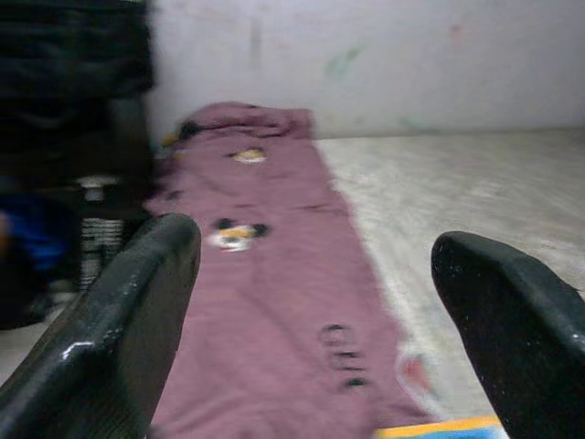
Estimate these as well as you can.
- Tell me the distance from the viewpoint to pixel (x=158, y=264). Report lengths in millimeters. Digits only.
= 73
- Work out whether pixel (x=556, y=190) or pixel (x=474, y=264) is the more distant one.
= pixel (x=556, y=190)
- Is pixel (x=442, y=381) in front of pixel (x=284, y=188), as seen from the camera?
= yes
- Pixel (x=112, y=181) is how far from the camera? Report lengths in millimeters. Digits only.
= 1056
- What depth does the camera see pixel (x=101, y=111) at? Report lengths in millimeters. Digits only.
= 944
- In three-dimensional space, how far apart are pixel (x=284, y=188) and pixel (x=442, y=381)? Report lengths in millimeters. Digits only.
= 600
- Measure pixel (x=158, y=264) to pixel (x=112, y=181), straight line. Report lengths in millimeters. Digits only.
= 1104
